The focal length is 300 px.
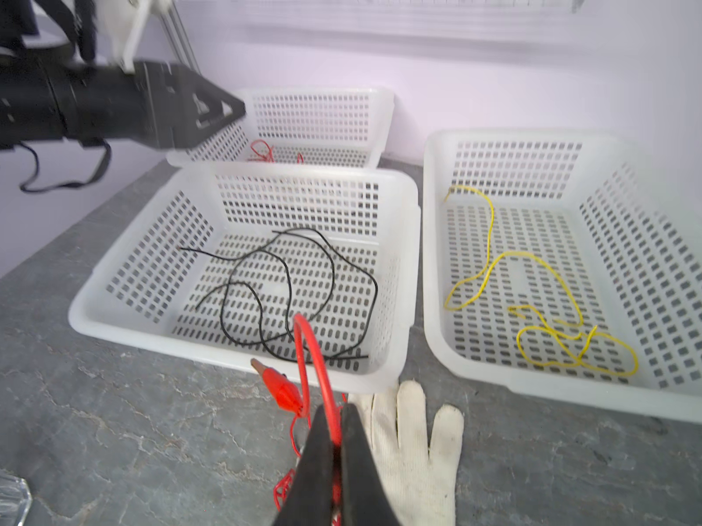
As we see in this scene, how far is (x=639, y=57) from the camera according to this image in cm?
38.3

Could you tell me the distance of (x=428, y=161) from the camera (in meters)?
0.404

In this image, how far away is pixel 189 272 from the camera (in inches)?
16.71

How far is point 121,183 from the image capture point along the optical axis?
2.000 feet

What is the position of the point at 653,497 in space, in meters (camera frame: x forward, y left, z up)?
(0.275, -0.257, -0.187)

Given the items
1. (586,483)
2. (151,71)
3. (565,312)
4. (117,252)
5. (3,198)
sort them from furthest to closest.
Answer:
(3,198), (565,312), (117,252), (586,483), (151,71)

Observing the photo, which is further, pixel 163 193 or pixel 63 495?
pixel 163 193

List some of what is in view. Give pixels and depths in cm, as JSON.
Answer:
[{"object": "white glove", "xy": [409, 437], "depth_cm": 30.0}]

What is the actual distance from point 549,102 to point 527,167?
0.098 m

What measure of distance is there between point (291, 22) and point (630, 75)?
0.531 metres

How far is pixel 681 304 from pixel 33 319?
0.796m

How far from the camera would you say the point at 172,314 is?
39.3cm

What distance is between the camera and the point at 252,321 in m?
0.384

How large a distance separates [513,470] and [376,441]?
0.127 meters

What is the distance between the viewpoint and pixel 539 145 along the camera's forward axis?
1.422 ft

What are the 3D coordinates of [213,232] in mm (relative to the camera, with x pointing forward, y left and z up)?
(467, 225, 48)

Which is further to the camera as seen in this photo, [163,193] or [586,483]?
[163,193]

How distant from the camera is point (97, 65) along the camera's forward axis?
0.725 ft
